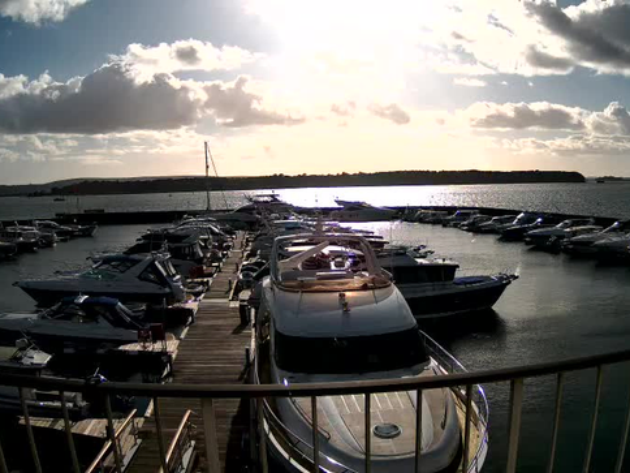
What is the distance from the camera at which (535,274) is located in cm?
3352

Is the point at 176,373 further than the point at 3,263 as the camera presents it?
No

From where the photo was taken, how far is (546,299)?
26506 millimetres

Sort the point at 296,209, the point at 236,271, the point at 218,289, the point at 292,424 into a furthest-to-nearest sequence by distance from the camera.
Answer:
the point at 296,209 → the point at 236,271 → the point at 218,289 → the point at 292,424

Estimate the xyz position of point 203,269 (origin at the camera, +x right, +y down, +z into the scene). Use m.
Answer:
(-6.59, 1.94, 29.10)

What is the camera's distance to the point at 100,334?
1640 cm

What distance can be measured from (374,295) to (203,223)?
3771cm

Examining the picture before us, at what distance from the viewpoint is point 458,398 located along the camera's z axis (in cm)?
742

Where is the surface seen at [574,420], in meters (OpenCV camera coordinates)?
(7.39, 5.23, 13.25)

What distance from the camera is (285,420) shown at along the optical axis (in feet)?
22.6

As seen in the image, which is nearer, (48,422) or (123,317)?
(48,422)

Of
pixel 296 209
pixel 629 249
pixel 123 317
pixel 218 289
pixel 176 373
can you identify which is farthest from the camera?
pixel 296 209

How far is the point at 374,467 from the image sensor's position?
18.6ft

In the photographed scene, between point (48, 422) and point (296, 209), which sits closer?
point (48, 422)

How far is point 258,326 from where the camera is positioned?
1100cm

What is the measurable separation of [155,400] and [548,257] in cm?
4346

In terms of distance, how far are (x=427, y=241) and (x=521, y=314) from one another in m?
28.8

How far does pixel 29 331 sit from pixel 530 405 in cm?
1651

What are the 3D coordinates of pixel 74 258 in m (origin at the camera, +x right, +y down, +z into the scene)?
(-21.34, 1.98, 44.28)

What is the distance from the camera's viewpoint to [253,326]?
622 inches

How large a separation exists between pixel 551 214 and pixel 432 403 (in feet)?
206

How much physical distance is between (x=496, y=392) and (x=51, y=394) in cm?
1262

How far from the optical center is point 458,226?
63.6m
